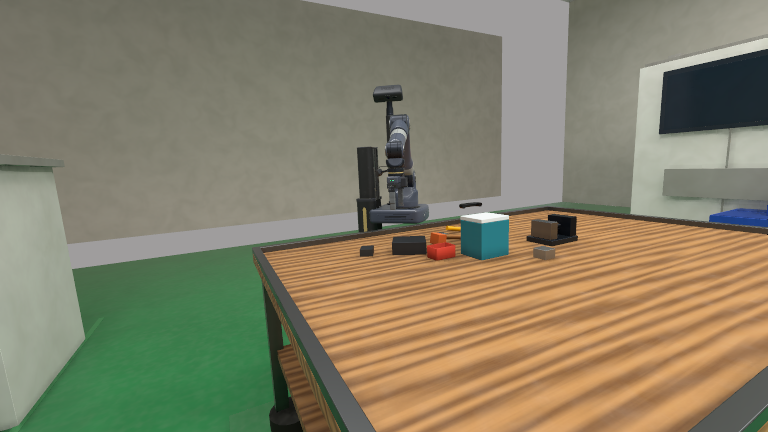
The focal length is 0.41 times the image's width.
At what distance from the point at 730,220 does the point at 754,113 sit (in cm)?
126.9

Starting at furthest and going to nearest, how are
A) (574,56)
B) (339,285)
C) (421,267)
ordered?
(574,56) > (421,267) > (339,285)

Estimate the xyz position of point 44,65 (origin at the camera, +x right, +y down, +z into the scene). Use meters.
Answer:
(-5.808, -2.574, 5.670)

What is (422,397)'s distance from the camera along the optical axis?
1.600 feet

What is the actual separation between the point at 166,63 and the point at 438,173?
22.517 ft

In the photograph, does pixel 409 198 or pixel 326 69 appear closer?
pixel 409 198

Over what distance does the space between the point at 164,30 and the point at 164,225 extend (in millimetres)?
3779

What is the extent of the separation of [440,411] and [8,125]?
8353mm

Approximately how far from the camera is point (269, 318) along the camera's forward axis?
1.383 meters

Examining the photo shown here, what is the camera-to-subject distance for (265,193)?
7540mm

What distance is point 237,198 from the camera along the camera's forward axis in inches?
286.85

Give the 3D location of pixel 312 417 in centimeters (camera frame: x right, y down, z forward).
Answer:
(-22.1, 62.3, 102.5)

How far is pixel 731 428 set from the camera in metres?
0.379

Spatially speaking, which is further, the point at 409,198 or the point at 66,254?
the point at 66,254

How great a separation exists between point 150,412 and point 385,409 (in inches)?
70.88

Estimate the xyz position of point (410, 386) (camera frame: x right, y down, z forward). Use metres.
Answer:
(0.041, 0.264, 0.513)

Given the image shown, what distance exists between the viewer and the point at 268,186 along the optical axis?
7552mm

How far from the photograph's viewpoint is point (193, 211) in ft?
22.736

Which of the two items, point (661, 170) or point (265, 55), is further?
point (265, 55)

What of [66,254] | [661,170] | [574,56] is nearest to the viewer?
[66,254]

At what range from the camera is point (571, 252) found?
1.194 m

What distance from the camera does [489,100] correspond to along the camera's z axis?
1021.6cm

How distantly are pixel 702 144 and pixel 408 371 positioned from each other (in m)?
5.278
